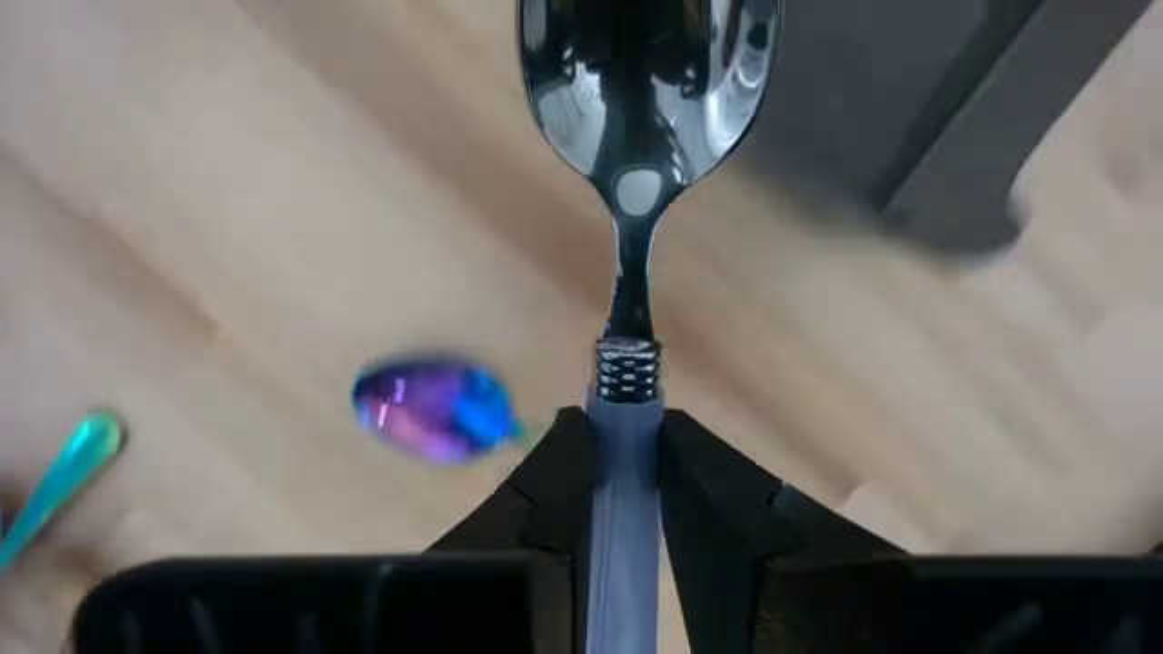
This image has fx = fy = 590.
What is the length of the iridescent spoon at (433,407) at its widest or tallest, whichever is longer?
6.4 centimeters
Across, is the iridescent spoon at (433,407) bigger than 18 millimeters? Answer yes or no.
Yes
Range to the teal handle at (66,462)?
25.9 centimeters
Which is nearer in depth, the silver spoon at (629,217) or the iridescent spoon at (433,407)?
The silver spoon
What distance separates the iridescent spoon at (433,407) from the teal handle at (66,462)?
17.3 centimeters
